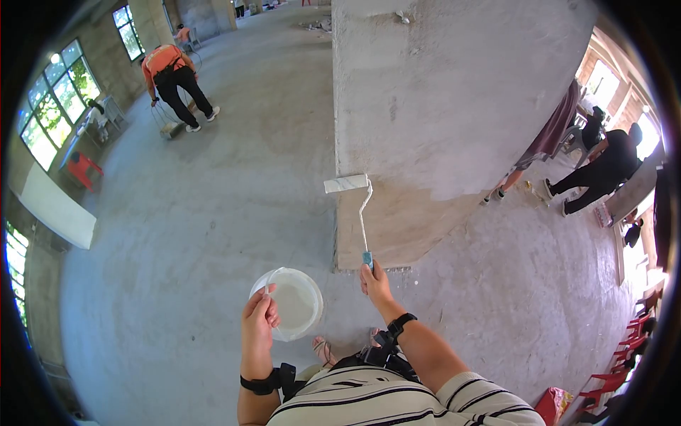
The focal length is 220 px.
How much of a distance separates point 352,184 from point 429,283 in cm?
120.5

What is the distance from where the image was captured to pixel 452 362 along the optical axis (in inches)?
11.82

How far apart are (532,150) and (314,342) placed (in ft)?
6.383

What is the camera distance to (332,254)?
1470 millimetres

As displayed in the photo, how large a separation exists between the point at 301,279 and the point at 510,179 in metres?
2.064

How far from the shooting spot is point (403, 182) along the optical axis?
0.544 meters

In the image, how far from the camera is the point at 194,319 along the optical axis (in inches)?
49.29

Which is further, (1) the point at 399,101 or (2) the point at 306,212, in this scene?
(2) the point at 306,212

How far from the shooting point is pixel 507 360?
1056 mm

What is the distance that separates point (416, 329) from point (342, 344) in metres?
1.004

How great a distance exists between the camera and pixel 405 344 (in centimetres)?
38.5

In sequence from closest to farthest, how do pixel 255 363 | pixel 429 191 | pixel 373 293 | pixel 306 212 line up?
pixel 255 363 < pixel 373 293 < pixel 429 191 < pixel 306 212

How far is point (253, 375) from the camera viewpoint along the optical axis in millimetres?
287

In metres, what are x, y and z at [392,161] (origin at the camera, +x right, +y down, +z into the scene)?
(0.120, -0.124, 0.469)

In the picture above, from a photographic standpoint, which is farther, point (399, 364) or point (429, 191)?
point (429, 191)

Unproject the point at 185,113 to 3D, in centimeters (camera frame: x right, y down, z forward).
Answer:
(-186.1, -125.9, 193.9)

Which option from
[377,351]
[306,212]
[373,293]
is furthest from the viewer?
[306,212]

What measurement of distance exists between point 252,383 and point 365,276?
13.60 inches

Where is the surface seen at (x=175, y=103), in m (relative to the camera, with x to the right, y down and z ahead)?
(-1.911, -1.329, 1.746)

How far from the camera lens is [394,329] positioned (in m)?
0.424

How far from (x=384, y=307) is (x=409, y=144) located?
1.181 ft

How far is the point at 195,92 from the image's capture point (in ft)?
5.851
